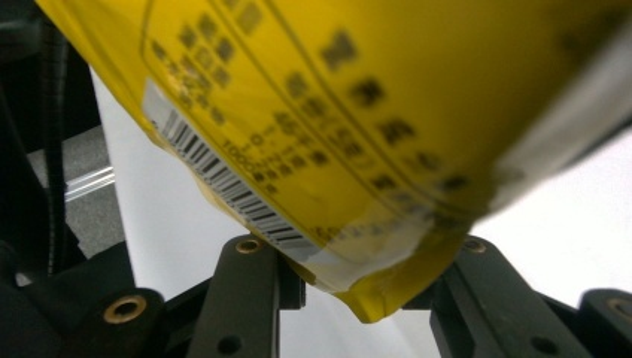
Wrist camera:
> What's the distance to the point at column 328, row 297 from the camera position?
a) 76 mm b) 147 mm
b
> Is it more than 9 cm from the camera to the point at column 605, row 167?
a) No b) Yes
b
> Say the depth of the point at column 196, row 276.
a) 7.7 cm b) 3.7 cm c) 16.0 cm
c
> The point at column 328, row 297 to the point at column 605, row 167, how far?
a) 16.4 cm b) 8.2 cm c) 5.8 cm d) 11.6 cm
a
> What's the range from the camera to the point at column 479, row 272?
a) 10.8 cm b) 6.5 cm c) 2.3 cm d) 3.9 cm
b
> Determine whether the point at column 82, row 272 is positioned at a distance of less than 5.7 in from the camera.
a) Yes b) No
b
